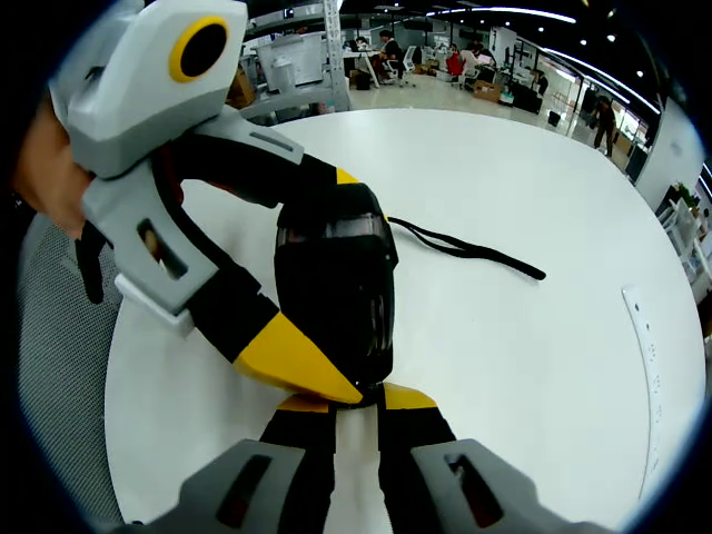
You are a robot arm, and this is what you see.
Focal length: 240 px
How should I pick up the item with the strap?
Grip its body gently from both sides.
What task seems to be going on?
Grippers handling a small black object.
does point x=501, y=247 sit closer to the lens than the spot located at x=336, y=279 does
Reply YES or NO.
NO.
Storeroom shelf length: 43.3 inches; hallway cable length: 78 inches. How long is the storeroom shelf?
The storeroom shelf is 43.3 inches long.
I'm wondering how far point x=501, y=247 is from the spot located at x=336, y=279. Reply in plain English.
Somewhere around 15.8 cm.
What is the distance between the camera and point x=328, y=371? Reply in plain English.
Its depth is about 7.2 cm.
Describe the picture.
Two grippers with yellow and black fingers meet at a glossy black object with a strap on a white table, with people and desks in an office behind.
